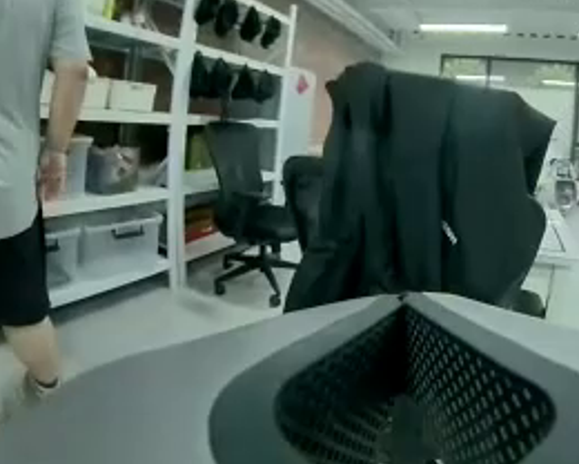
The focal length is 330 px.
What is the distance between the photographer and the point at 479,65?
3.891 m

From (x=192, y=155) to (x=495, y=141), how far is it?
91.19 inches

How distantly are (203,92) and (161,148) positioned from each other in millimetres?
750

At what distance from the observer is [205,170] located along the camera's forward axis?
254.1cm

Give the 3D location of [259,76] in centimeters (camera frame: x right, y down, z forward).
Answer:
(-26.5, -109.2, 233.4)

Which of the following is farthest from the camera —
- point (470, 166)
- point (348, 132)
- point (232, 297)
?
point (232, 297)

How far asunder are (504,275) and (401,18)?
195.07 inches

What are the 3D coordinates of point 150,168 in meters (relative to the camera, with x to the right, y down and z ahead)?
(-0.898, -0.363, 2.205)

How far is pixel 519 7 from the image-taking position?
2.738m

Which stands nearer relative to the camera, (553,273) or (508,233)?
(508,233)

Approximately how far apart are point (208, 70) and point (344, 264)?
1898 mm

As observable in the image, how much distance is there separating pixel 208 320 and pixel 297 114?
1.852m

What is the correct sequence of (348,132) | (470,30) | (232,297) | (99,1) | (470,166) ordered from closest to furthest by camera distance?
(470,166), (348,132), (99,1), (232,297), (470,30)

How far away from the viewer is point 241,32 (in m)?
2.117

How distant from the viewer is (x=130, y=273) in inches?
78.30

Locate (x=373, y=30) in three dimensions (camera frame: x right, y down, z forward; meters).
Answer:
(1.067, -2.845, 4.115)

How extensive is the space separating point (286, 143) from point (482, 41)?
349.3 centimetres

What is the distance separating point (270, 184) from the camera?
287.0 cm

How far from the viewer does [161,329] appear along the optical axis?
1867mm

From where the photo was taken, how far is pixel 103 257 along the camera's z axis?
186.4 cm

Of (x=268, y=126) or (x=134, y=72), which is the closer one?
(x=134, y=72)

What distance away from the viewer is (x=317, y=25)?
3.844m

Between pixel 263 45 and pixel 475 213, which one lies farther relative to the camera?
pixel 263 45
